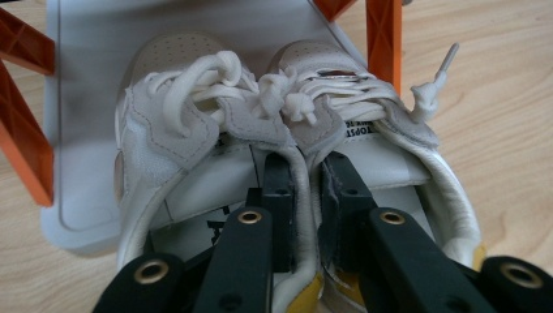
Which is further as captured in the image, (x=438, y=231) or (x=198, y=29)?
(x=198, y=29)

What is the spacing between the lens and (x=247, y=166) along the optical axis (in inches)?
3.87

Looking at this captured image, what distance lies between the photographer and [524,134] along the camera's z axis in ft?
0.72

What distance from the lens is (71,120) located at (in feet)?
0.64

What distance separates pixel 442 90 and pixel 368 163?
18.4 cm

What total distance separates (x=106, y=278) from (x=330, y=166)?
0.14m

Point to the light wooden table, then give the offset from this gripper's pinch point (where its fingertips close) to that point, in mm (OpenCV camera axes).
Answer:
(496, 131), offset (164, -28, 108)

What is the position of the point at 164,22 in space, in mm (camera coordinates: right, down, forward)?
(-101, -121, 255)

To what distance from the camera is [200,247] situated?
97mm

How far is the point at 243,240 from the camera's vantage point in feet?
0.20

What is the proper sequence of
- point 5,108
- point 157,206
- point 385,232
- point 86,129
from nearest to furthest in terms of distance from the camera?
point 385,232, point 157,206, point 5,108, point 86,129

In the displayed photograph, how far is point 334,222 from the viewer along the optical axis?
0.259ft

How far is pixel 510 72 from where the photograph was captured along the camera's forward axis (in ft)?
0.84

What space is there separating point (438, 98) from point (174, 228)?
23.2 cm

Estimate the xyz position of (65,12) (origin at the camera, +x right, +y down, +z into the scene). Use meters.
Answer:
(-0.190, -0.130, 0.253)

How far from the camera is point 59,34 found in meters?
0.24

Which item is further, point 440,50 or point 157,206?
point 440,50

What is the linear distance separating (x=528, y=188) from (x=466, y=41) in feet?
0.52
